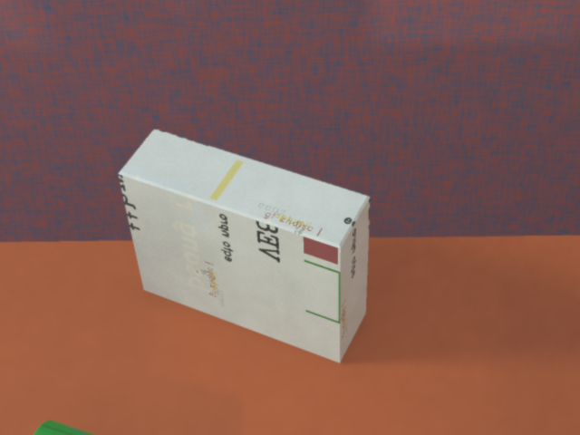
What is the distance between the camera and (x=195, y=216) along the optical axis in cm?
36.3

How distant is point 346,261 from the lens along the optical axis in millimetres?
352

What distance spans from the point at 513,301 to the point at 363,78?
32.1 centimetres

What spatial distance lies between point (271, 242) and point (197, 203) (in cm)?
2.9

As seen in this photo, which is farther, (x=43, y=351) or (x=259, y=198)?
(x=43, y=351)

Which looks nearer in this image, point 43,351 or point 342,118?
point 43,351

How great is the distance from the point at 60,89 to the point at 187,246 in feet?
1.197

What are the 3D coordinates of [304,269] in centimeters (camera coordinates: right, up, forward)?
(0.5, -1.8, 35.7)

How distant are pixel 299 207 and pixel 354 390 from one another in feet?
0.252

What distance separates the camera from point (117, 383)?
387mm

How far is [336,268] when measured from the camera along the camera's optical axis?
348 millimetres

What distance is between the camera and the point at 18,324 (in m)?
0.407

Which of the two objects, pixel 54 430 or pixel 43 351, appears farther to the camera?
pixel 43 351

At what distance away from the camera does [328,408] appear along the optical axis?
14.84 inches

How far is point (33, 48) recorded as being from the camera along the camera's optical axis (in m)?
0.683

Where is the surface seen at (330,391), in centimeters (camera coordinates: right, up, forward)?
(1.5, -6.4, 38.2)

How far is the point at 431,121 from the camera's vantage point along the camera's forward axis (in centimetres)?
72.7
